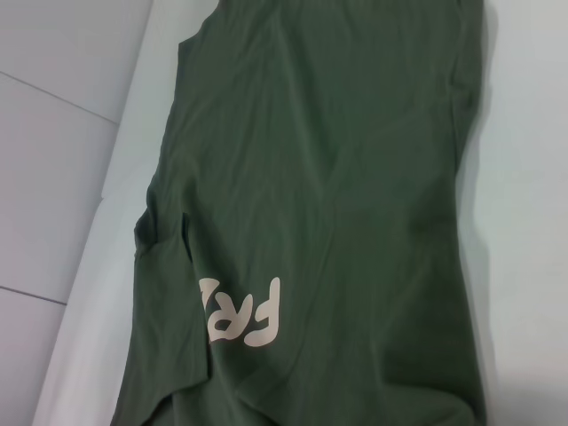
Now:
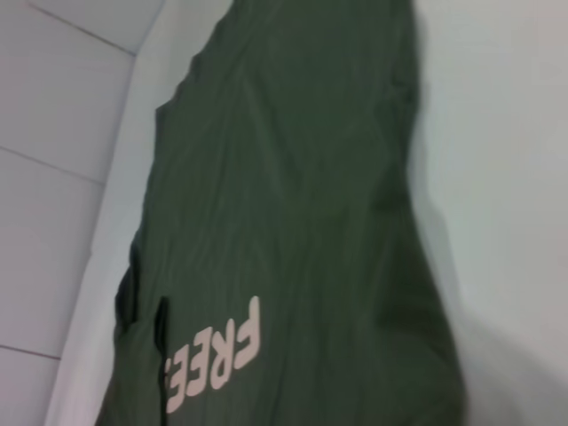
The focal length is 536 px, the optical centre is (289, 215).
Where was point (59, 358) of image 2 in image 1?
[64, 303]
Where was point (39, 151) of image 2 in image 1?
[51, 84]
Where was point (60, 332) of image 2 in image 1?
[68, 276]
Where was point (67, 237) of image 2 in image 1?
[77, 178]
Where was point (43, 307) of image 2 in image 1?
[52, 250]
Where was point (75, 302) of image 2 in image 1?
[84, 246]
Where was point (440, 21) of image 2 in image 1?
[537, 37]
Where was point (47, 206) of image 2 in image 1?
[58, 144]
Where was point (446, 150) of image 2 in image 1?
[534, 207]
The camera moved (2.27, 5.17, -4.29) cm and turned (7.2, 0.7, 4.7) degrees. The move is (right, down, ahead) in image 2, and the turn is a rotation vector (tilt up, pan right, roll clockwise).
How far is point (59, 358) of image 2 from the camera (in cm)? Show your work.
Same point in image 1: (64, 303)
Lens distortion: small
Corrected for the turn = (64, 303) rotated by (-7.2, -0.7, -4.7) degrees = (60, 394)
Disparity in y = 394 - 358 = 36 px
Pixels from centre = 394 - 215 = 179 px
Depth = (focal length * move down - pixels from centre * move ahead) / disparity = (536 * 5.17 - 179 * (-4.29)) / 36 = (2771.12 - (-767.91)) / 36 = 3539.03 / 36 = 98.3 cm
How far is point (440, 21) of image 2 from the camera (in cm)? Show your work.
Same point in image 1: (537, 37)
Lens distortion: small
Corrected for the turn = (537, 37) rotated by (-7.2, -0.7, -4.7) degrees = (509, 91)
Disparity in y = 91 - 21 = 70 px
Pixels from centre = 91 - 215 = -124 px
Depth = (focal length * move down - pixels from centre * move ahead) / disparity = (536 * 5.17 - (-124) * (-4.29)) / 70 = (2771.12 - 531.96) / 70 = 2239.16 / 70 = 32.0 cm
